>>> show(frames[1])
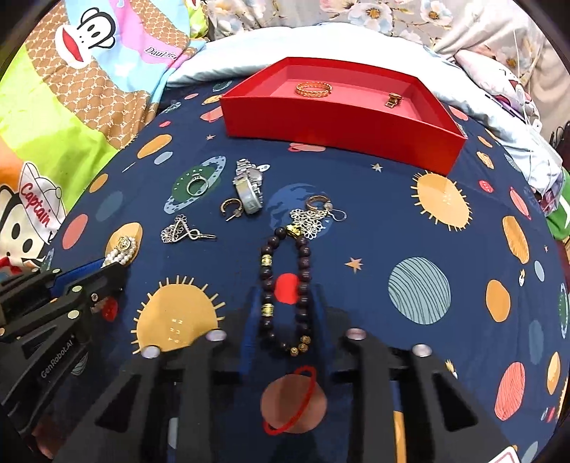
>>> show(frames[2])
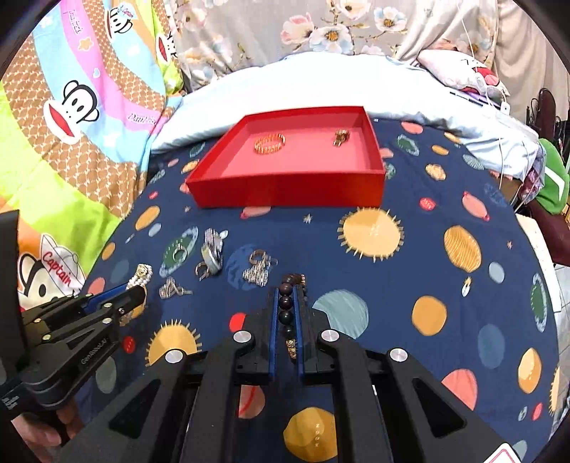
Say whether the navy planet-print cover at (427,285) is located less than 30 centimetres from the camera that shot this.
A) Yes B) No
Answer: A) Yes
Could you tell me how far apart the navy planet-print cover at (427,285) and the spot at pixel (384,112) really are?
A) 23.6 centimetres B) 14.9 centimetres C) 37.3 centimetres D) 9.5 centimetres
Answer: C) 37.3 centimetres
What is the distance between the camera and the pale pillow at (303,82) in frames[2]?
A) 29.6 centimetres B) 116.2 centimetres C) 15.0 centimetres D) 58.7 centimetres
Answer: D) 58.7 centimetres
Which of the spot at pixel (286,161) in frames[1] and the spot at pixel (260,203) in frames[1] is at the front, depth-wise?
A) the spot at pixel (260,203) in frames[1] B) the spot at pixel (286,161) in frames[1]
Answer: A) the spot at pixel (260,203) in frames[1]
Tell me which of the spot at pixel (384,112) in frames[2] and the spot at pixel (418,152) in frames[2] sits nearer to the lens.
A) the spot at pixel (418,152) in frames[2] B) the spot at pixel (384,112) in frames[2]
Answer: A) the spot at pixel (418,152) in frames[2]
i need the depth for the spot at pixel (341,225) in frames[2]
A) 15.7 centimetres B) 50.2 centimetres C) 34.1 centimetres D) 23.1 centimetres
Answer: D) 23.1 centimetres
